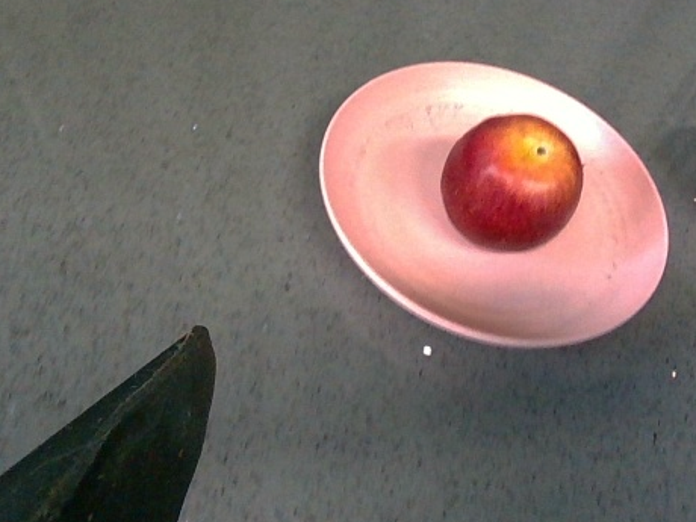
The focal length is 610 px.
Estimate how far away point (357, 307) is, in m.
0.327
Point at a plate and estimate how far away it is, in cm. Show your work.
Pixel: (563, 292)
Edge pixels: (330, 124), (655, 286)
Span in the image = √((655 - 330)² + (286 - 124)²) = 363 px
True span ≈ 21.6 cm
Depth = focal length × true span / span in the image = 610 × 21.6 / 363 = 36.3 cm
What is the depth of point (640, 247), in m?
0.374
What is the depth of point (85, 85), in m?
0.388
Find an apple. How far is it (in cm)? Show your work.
Pixel: (512, 179)
Edge pixels: (441, 182), (581, 182)
Span in the image = 581 - 441 = 140 px
True span ≈ 7.9 cm
Depth = focal length × true span / span in the image = 610 × 7.9 / 140 = 34.4 cm
